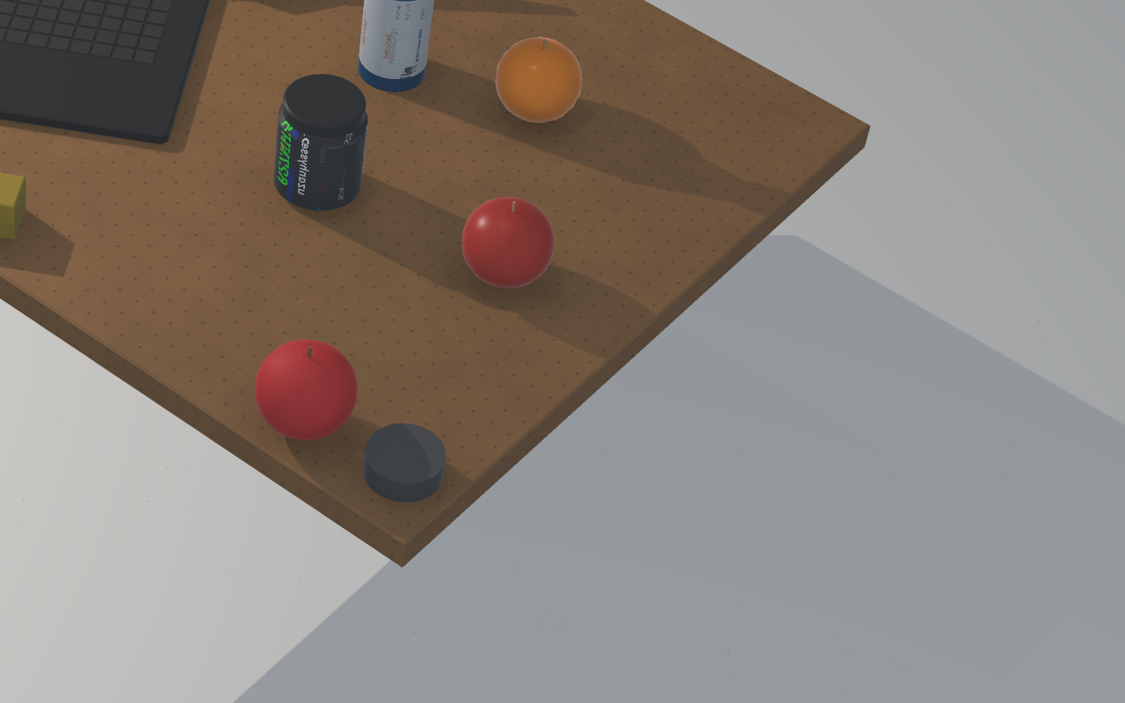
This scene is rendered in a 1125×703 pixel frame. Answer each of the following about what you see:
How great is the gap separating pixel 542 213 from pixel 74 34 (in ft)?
1.559

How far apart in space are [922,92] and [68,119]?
5.399 ft

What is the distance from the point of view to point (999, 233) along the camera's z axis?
11.419 ft

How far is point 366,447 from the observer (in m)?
2.070

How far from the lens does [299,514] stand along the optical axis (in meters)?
2.992

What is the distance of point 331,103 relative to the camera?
2233 mm

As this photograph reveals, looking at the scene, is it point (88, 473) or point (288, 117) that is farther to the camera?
point (88, 473)

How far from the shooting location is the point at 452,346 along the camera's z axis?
218.9 cm

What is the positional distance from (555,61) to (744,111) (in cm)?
20.0

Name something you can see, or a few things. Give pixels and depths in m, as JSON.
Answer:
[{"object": "cylinder", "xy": [404, 462], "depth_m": 2.064}]

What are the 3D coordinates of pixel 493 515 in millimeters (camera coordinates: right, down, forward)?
(-78, 184, 3028)

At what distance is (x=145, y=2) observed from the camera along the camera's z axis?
2.428 m

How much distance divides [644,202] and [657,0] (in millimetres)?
1436

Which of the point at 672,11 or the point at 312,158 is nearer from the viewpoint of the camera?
the point at 312,158

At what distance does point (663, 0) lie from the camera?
373.5cm

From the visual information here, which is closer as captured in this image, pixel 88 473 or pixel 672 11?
pixel 88 473

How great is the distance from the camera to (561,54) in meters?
2.363

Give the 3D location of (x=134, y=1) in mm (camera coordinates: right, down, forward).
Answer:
(-386, -316, 2427)
